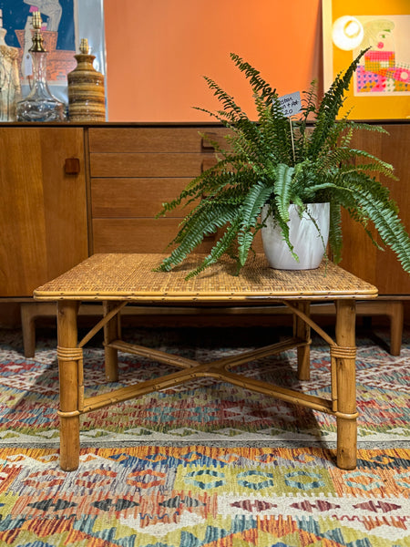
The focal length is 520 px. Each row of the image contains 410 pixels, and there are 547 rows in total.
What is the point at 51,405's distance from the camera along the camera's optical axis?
5.47 ft

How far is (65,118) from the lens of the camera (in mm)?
2295

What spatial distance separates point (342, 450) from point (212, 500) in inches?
13.4

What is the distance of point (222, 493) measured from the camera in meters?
1.14

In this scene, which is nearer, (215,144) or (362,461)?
(362,461)

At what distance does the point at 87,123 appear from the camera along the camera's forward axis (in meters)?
1.99

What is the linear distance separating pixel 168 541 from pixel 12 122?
1612 millimetres

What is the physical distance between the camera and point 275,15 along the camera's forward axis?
2438mm

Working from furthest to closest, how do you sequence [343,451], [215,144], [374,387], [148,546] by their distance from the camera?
[374,387] > [215,144] > [343,451] > [148,546]

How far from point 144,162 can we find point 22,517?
1.33 meters

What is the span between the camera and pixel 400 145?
6.56 ft

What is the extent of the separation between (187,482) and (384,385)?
3.04 feet

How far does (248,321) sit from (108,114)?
1.18 m

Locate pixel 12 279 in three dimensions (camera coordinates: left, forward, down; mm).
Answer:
(772, 2092, 24)

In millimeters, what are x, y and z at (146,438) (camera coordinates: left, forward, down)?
(160, 1419, 447)

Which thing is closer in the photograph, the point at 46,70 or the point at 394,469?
the point at 394,469

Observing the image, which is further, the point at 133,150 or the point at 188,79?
the point at 188,79

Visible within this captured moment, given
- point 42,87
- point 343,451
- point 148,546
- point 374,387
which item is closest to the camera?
point 148,546

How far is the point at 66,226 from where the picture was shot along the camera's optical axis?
206 centimetres

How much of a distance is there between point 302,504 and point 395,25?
2.20 meters

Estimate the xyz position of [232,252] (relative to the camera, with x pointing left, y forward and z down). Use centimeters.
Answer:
(-8, 150, -6)

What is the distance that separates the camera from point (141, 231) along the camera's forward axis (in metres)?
2.06

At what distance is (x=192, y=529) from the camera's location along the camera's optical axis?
1017 millimetres
